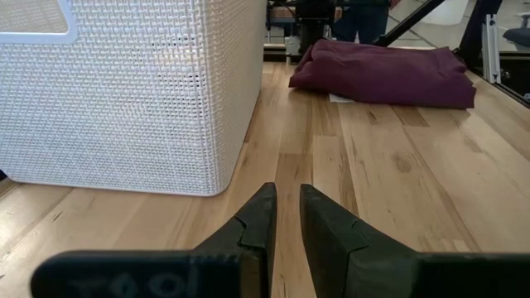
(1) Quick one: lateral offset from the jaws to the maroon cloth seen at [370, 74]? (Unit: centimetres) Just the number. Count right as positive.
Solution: 17.2
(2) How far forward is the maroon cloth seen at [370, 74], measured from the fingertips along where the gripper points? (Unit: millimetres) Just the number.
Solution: 396
